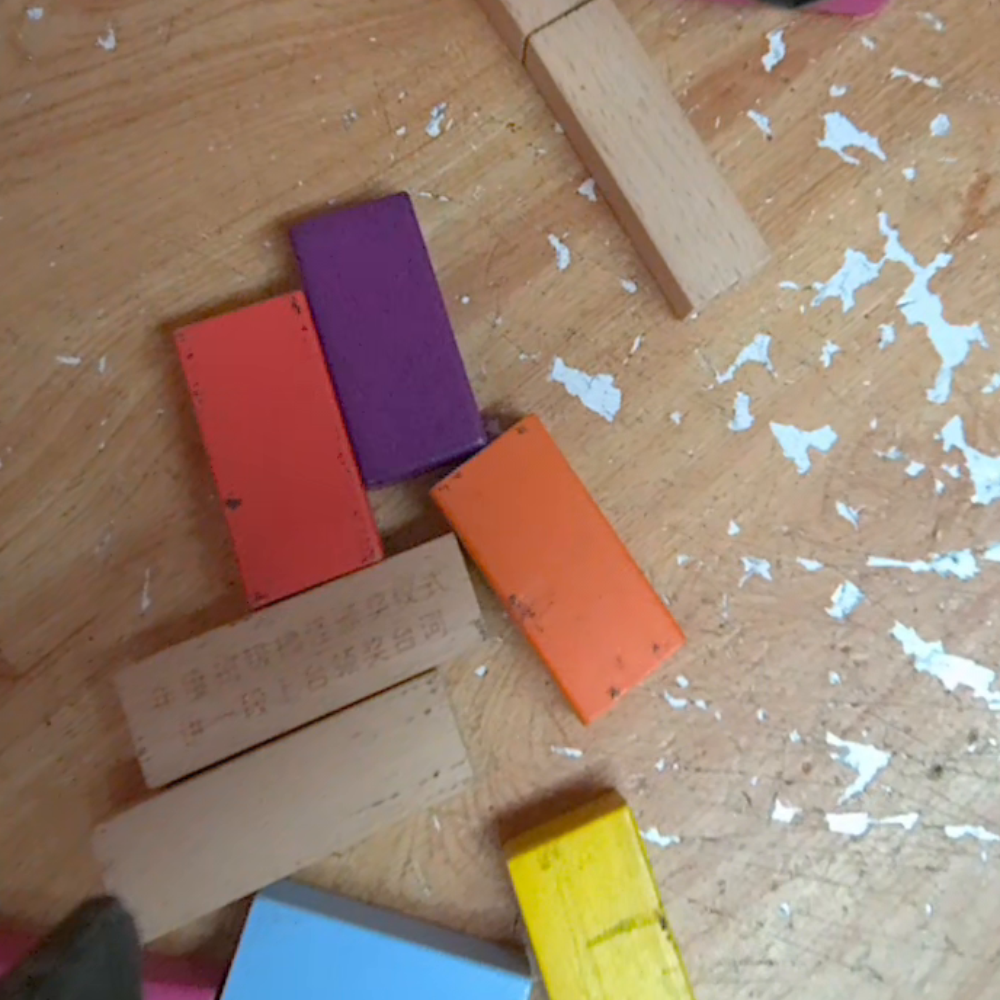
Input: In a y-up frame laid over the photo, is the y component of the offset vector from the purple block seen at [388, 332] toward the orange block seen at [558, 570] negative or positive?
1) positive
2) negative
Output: 2
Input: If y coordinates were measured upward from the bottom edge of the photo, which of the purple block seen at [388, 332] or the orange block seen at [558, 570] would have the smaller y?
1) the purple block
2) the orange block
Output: 2
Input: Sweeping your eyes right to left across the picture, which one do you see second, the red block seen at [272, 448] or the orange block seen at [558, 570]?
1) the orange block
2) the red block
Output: 2
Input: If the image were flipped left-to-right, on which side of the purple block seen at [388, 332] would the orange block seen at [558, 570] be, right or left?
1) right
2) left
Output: 2
